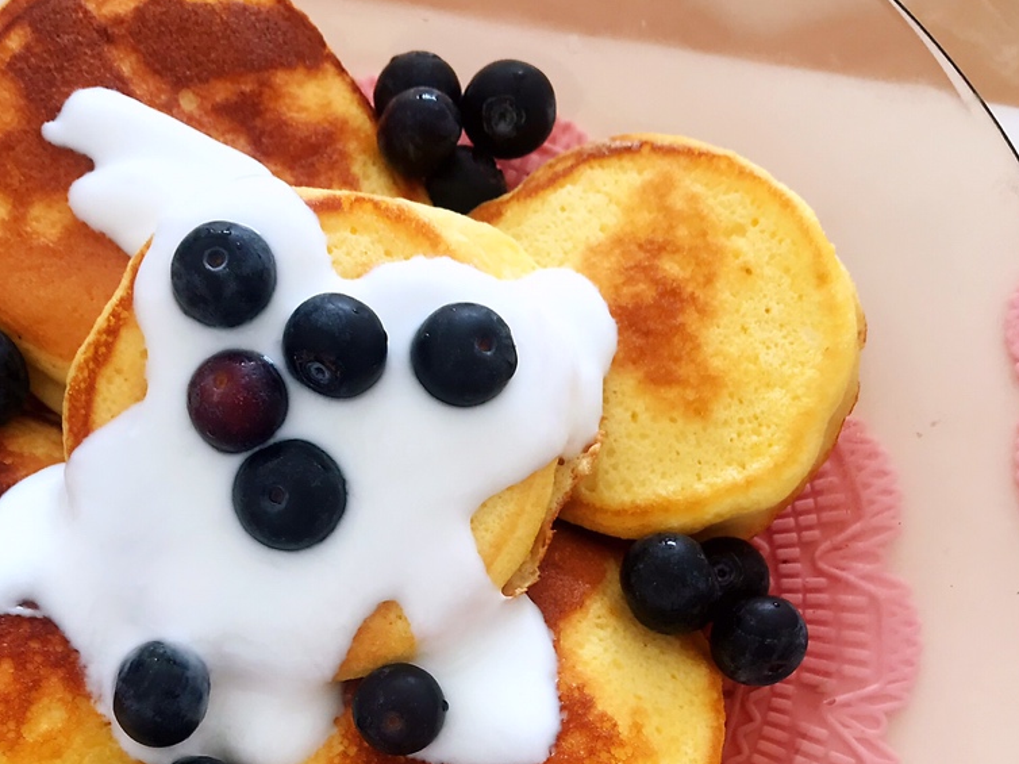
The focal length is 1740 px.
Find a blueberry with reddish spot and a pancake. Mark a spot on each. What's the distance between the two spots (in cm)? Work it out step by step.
Blueberry with reddish spot: at (160, 694), depth ~ 22.5 cm
Pancake: at (350, 258), depth ~ 23.9 cm
Gap in the image plane ~ 6.4 cm
Depth gap = 23.9 - 22.5 = 1.4 cm
Straight-line distance = sqrt(gap in the image plane**2 + depth gap**2) = sqrt(6.4**2 + 1.4**2) = 6.6 cm
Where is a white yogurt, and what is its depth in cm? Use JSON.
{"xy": [383, 441], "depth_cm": 22.7}
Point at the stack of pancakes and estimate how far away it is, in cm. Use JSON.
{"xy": [18, 694], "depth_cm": 23.8}
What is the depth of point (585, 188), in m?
0.260
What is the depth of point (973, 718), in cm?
25.8
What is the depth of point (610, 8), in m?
0.292
